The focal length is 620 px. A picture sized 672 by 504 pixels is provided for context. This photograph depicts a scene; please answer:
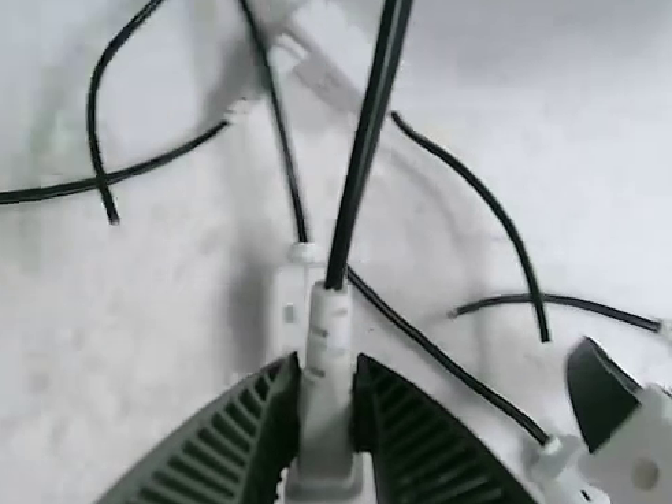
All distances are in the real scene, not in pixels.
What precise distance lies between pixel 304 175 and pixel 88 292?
0.09m

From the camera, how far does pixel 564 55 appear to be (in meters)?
0.30

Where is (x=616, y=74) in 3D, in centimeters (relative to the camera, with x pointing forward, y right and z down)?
(30.7, 13.8, -8.7)

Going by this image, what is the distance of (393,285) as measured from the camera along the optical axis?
0.847 feet

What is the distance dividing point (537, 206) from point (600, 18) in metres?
0.10

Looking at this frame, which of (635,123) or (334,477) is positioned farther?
(635,123)

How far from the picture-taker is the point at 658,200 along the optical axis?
0.32 metres

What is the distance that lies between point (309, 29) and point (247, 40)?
27 millimetres

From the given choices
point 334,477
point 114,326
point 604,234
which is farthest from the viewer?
point 604,234

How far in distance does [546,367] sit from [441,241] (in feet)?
0.26

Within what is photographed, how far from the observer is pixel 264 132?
0.789 feet

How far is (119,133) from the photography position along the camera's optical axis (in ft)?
0.73

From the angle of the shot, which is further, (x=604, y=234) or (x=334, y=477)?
(x=604, y=234)

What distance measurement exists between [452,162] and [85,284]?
6.13 inches

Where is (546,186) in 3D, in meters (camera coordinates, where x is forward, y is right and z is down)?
(0.290, 0.098, -0.030)

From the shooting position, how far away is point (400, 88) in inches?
10.35

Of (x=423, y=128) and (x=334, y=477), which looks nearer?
(x=334, y=477)

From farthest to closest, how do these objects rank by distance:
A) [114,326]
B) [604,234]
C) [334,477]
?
[604,234] > [114,326] > [334,477]

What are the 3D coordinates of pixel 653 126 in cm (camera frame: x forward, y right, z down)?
(31.5, 16.1, -6.3)

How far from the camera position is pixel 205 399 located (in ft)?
0.75

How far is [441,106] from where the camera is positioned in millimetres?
270

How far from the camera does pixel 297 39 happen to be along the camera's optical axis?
0.25m

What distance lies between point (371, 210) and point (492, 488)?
0.573 feet
